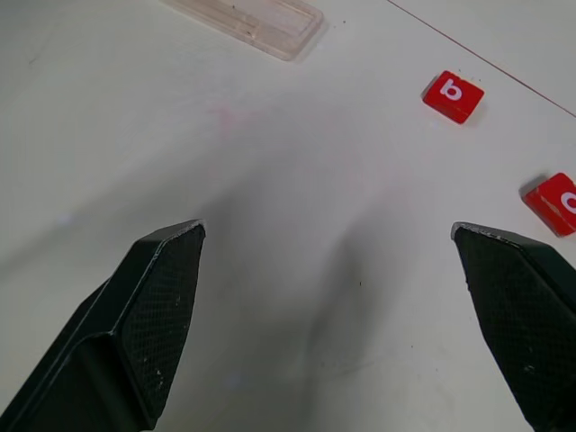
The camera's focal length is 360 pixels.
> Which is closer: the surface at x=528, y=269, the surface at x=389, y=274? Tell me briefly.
Closer: the surface at x=528, y=269
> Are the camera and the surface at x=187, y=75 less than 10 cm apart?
No
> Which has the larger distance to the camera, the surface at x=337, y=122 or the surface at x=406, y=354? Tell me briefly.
Probably the surface at x=337, y=122.
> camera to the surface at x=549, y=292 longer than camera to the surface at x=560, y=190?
No
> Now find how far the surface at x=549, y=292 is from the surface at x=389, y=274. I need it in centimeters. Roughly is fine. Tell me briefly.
approx 11 cm
